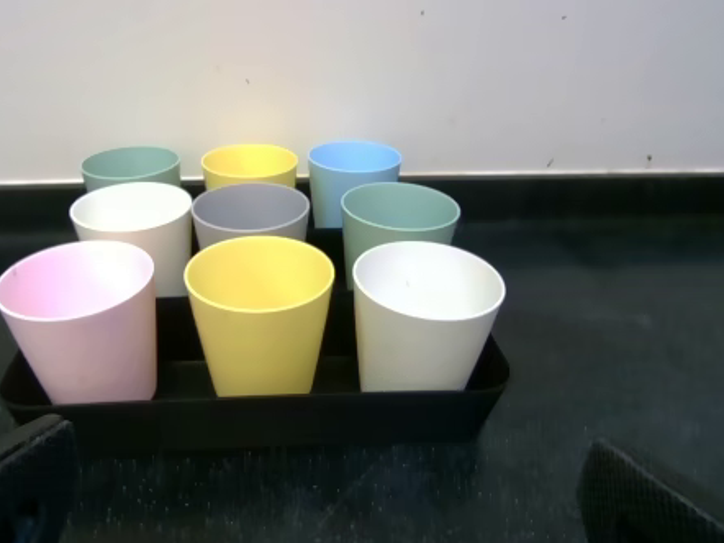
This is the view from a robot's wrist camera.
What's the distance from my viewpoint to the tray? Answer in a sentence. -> I'd estimate 26.3 cm.
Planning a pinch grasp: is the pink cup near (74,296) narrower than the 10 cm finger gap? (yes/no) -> Yes.
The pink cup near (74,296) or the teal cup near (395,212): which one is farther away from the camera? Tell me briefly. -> The teal cup, by depth.
